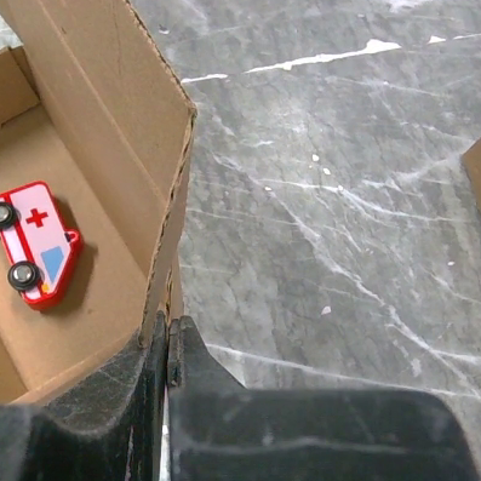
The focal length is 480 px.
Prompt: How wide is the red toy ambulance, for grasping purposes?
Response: The breadth of the red toy ambulance is about 3.9 cm.

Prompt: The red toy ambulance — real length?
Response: Measured end to end, the red toy ambulance is approximately 6.9 cm.

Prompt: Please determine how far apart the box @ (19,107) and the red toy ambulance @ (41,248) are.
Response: The direct distance between the box @ (19,107) and the red toy ambulance @ (41,248) works out to 10.3 cm.

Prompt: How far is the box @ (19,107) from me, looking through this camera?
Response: The box @ (19,107) has a depth from the camera of 30.1 cm.

